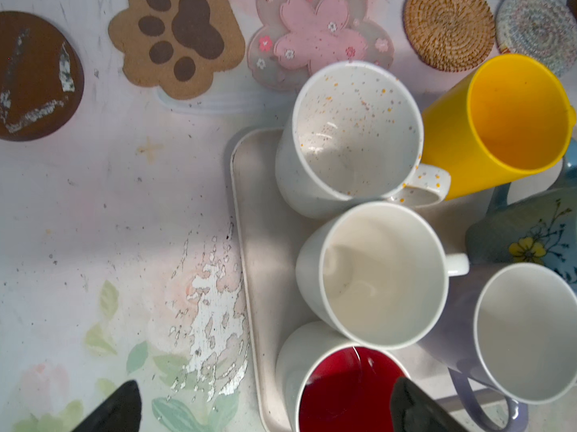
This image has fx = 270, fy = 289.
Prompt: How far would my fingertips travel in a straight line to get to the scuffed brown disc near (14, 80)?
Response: 12.2 in

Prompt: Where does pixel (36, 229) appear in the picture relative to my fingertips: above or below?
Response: above

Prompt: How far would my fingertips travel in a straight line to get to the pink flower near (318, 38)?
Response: 12.0 in

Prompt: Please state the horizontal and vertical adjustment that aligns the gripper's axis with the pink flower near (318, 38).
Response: right by 2.1 in, up by 4.9 in

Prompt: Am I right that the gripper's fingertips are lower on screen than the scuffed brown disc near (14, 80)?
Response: yes

